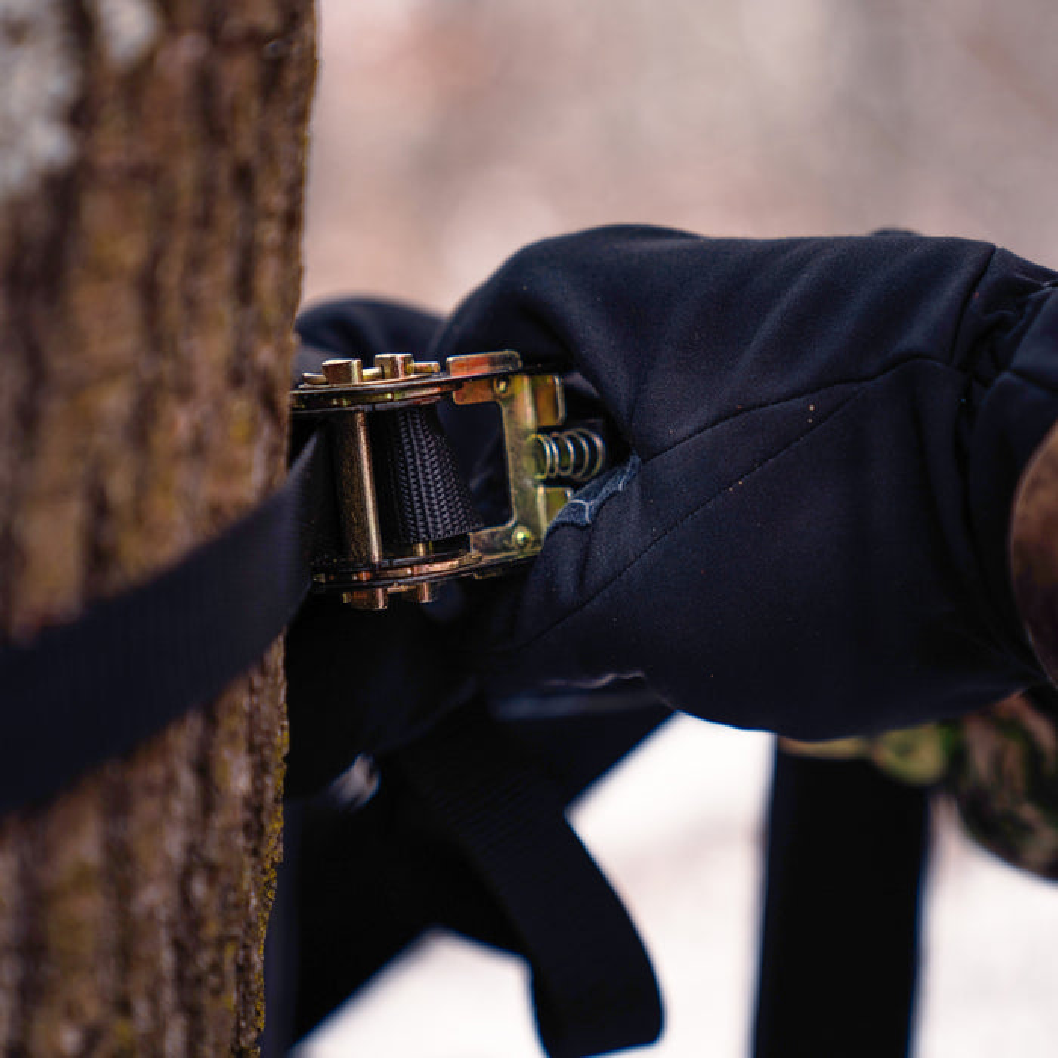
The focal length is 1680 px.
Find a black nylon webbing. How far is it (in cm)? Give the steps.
Position in the image: (419, 478)
Endpoints: (396, 411), (439, 538)
Size in pixels = √((439 - 396)² + (538 - 411)²) = 134 px
Real size ≈ 2.5 cm
Depth = focal length × real size / size in pixels = 1680 × 2.5 / 134 = 31.3 cm
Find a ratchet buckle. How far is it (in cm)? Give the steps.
Position in the image: (522, 452)
Endpoints: (313, 558), (591, 428)
Size in pixels = √((591 - 313)² + (558 - 428)²) = 307 px
Real size ≈ 5.8 cm
Depth = focal length × real size / size in pixels = 1680 × 5.8 / 307 = 31.7 cm
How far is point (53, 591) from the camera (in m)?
0.249
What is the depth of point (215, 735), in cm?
27.1
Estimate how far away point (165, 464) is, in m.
0.255
